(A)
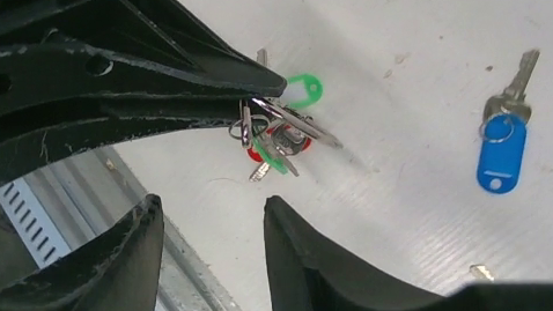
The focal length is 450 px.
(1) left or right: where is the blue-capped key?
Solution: right
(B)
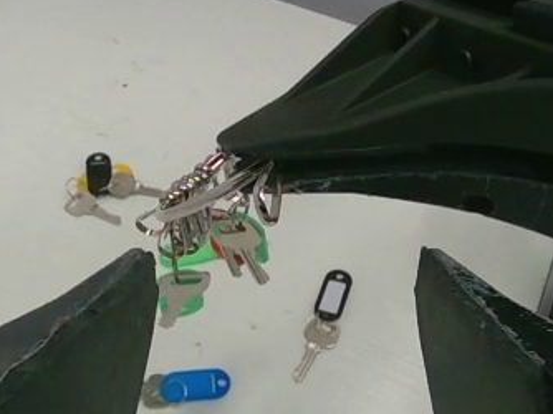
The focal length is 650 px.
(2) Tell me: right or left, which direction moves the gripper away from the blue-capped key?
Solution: right
